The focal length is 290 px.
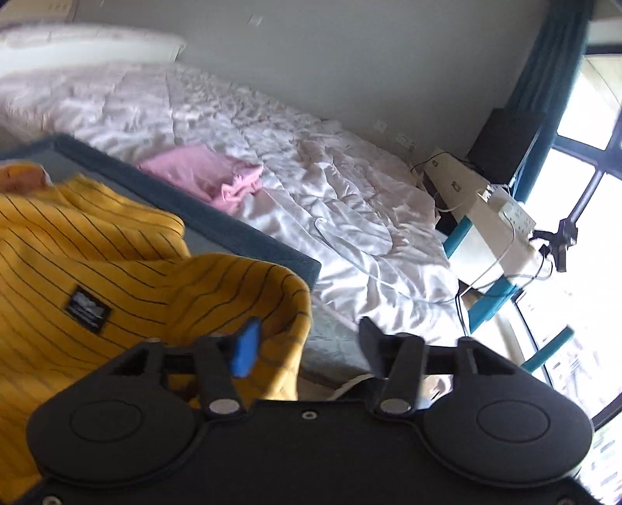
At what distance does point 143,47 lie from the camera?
1319 millimetres

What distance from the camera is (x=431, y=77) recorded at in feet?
4.978

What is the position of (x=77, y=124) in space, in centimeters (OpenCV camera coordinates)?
(-51.5, -28.4, 44.5)

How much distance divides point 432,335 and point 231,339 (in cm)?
39.6

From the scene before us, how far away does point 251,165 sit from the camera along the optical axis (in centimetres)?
56.8

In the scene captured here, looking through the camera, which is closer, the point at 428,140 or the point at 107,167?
the point at 107,167

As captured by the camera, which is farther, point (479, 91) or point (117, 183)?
point (479, 91)

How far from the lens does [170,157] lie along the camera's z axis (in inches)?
17.24

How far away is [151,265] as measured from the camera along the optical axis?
0.212 m

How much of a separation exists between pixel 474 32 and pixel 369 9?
73.6cm

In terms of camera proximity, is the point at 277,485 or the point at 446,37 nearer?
the point at 277,485

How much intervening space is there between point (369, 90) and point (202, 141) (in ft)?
4.689

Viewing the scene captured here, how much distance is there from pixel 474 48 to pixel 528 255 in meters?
1.719

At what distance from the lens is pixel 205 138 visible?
2.392 ft

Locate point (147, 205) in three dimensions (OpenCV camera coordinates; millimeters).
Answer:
(-194, -56, 311)

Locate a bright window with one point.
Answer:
[583,155]

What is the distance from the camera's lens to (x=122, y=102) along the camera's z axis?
690 mm

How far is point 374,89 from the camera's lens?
1.667 m
